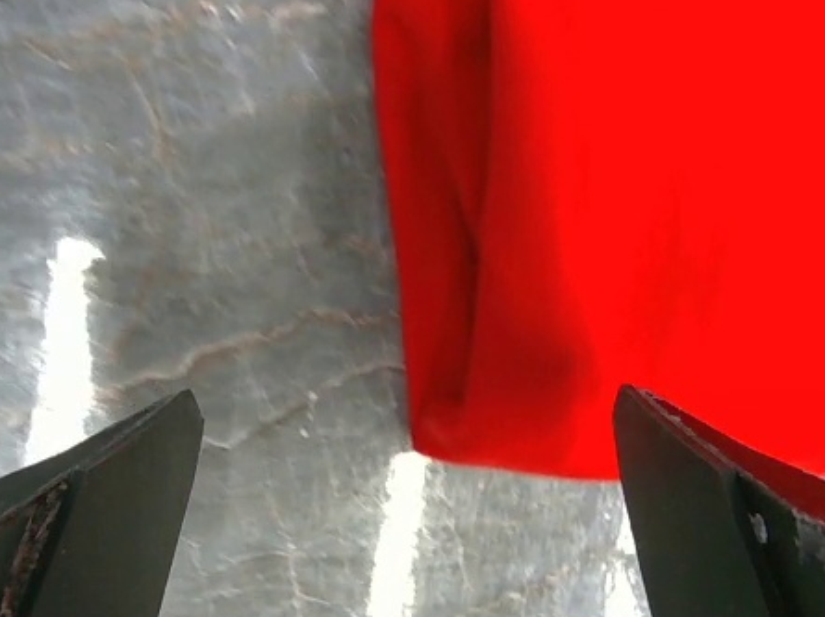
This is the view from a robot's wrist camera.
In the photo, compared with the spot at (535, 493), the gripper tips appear higher.
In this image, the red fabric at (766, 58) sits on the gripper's right.
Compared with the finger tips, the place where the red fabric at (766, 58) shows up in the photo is higher.
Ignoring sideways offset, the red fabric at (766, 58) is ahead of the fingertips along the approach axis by 8.9 cm.
